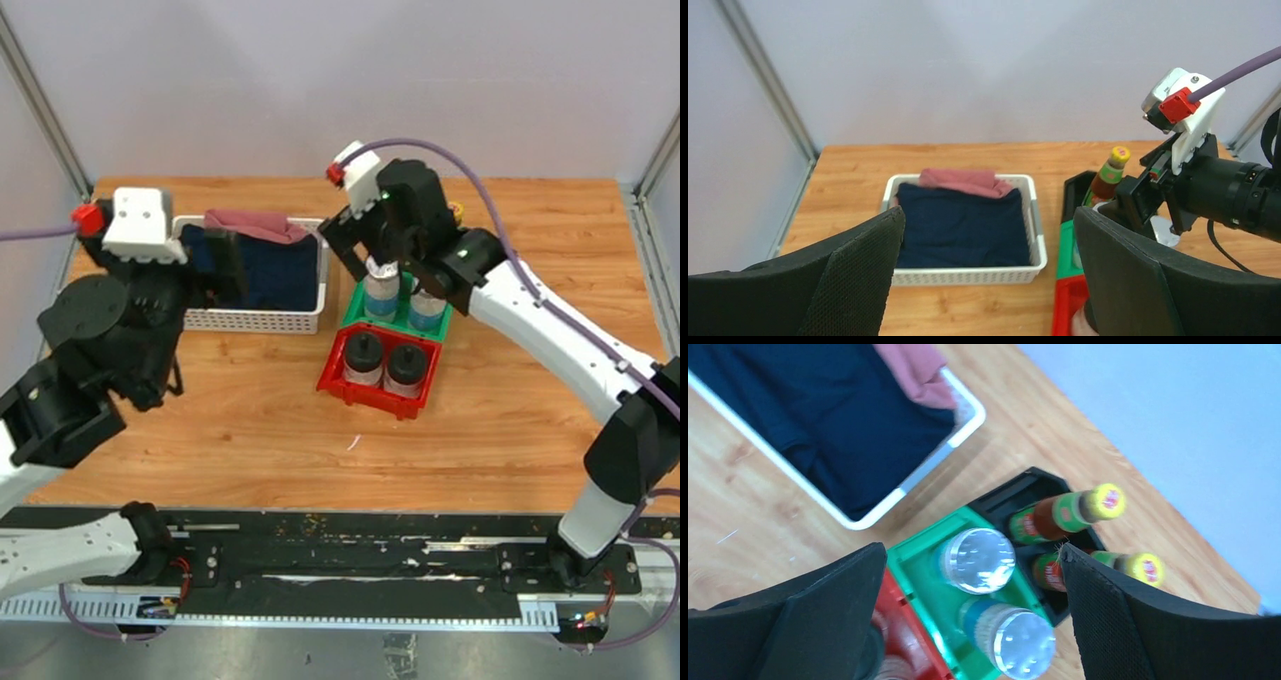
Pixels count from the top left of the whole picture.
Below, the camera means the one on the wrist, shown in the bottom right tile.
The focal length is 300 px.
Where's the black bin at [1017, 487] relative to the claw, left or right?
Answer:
Measured against the claw, the black bin at [1017, 487] lies right.
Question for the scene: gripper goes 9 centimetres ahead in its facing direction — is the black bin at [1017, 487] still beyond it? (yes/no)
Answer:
yes
